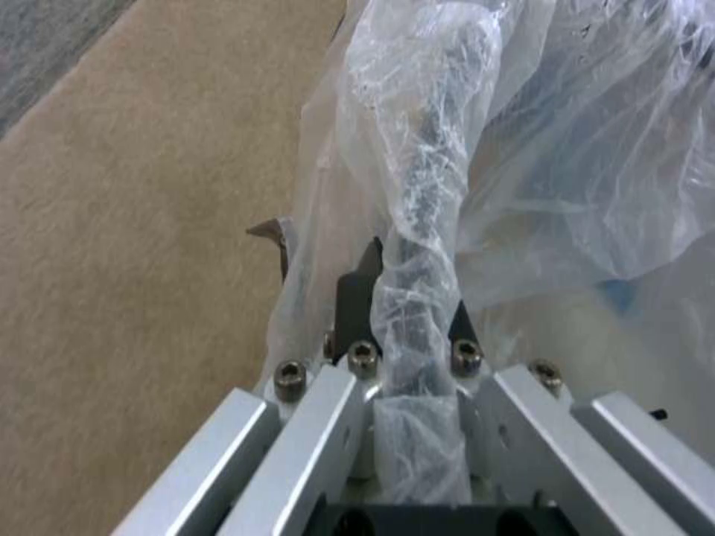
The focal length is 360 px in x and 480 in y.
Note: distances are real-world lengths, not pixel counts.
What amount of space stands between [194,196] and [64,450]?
0.21 meters

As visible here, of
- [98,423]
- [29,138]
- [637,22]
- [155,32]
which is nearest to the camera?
[637,22]

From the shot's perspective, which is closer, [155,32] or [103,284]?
[103,284]

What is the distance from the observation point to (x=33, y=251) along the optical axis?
0.34 m

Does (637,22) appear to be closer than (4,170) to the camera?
Yes

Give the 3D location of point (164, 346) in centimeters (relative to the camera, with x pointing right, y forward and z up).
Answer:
(-18.9, 35.0, -5.7)

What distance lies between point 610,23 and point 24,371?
46.1 cm

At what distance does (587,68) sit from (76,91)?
488 mm

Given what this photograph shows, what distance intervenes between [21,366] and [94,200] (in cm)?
13.3

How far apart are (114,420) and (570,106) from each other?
393mm

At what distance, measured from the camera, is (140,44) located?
1.426ft

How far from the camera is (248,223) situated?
0.41m

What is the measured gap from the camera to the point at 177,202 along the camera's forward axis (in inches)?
15.47

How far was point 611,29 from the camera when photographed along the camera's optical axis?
0.15 metres

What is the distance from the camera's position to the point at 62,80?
39.8cm

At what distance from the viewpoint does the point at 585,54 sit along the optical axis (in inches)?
6.29

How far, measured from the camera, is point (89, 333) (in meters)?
0.34

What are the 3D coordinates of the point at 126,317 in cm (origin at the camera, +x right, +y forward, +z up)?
(-22.5, 34.9, -3.5)

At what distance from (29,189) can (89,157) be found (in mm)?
57

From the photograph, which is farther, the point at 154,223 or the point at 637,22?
the point at 154,223

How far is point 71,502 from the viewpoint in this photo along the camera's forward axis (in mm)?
299

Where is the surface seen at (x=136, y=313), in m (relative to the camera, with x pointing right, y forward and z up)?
(-0.218, 0.352, -0.032)

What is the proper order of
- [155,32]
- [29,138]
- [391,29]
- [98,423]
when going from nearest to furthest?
[391,29], [98,423], [29,138], [155,32]
